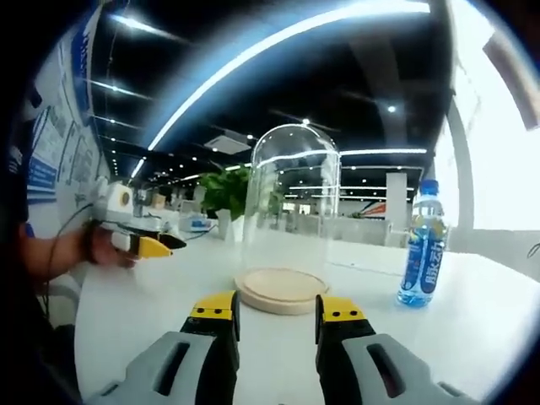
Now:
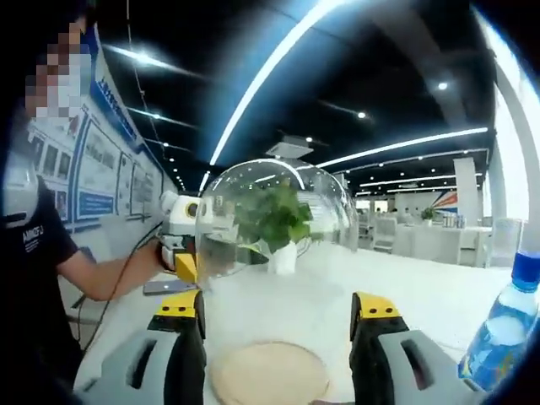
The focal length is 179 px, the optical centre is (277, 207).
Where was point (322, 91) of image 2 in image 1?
[275, 94]
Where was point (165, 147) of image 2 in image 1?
[112, 123]
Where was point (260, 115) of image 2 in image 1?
[209, 106]
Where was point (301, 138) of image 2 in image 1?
[242, 135]
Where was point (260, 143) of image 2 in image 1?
[203, 132]
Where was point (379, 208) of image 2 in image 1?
[303, 211]
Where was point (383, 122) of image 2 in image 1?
[324, 132]
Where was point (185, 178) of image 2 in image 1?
[120, 162]
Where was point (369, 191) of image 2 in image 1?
[297, 194]
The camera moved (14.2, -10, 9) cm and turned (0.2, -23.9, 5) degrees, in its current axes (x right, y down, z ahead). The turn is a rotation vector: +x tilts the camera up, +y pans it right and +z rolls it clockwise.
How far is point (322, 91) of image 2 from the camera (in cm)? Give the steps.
In image 1: (275, 94)
Lens distortion: too large to triangulate
Depth by eye: about 232.1 cm
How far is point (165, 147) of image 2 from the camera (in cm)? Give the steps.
In image 1: (112, 123)
Lens distortion: too large to triangulate
Depth by eye: about 401.7 cm
